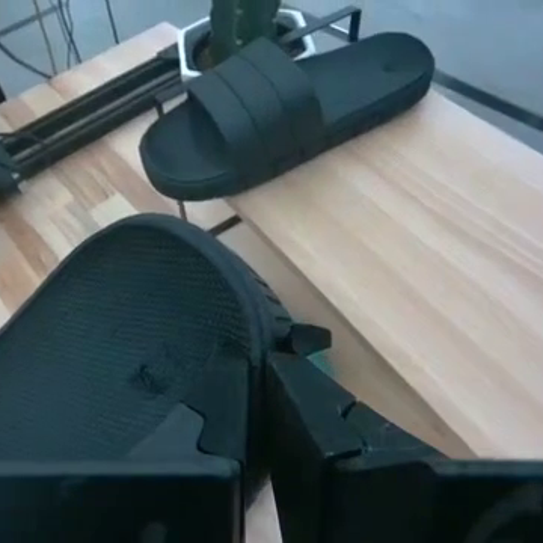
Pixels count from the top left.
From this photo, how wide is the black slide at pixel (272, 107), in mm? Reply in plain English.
About 92 mm.
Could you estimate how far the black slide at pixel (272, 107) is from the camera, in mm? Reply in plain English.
Roughly 325 mm.
